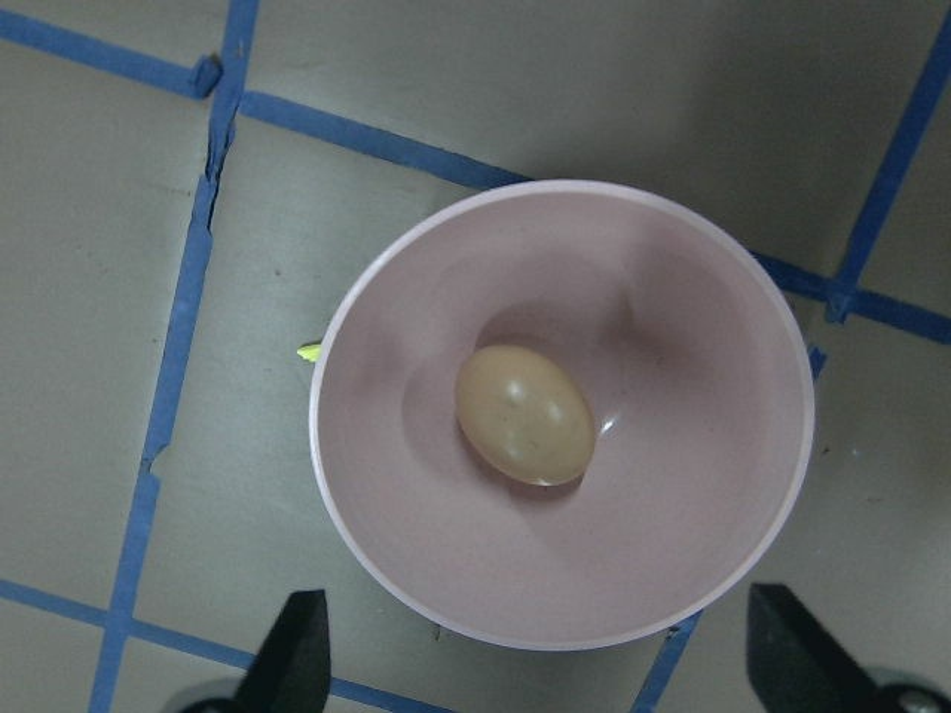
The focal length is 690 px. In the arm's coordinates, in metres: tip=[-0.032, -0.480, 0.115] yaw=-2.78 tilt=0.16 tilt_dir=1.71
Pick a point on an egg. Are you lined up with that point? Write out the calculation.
Egg: pixel (523, 412)
Spot straight below the gripper: (523, 462)
Gap right in the image ~ 0.000 m
Gap up in the image ~ 0.018 m
Image right, in the arm's axes = (cos(yaw), sin(yaw)) = (cos(-2.78), sin(-2.78)) = (-0.935, -0.354)
Image up, in the arm's axes = (-sin(yaw), cos(yaw)) = (0.354, -0.935)
Move = gap right * image right + gap up * image up = 0.000 * (-0.935, -0.354) + 0.018 * (0.354, -0.935) = (0.006, -0.017) m
New position = tip + move = (-0.032, -0.480) + (0.006, -0.017) = (-0.026, -0.497) m
Length of the move = sqrt(0.006**2 + (-0.017)**2) = 0.018 m
Lined up (within 0.02 m)? 0.018 < 0.02, so yes
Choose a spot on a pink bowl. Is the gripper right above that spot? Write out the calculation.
Pink bowl: pixel (602, 275)
Spot straight below the gripper: (523, 462)
Gap right in the image ~ 0.028 m
Gap up in the image ~ 0.063 m
Image right, in the arm's axes = (cos(yaw), sin(yaw)) = (cos(-2.78), sin(-2.78)) = (-0.935, -0.354)
Image up, in the arm's axes = (-sin(yaw), cos(yaw)) = (0.354, -0.935)
Move = gap right * image right + gap up * image up = 0.028 * (-0.935, -0.354) + 0.063 * (0.354, -0.935) = (-0.004, -0.069) m
New position = tip + move = (-0.032, -0.480) + (-0.004, -0.069) = (-0.036, -0.549) m
Length of the move = sqrt((-0.004)**2 + (-0.069)**2) = 0.069 m
Lined up (within 0.02 m)? 0.069 >= 0.02, so no
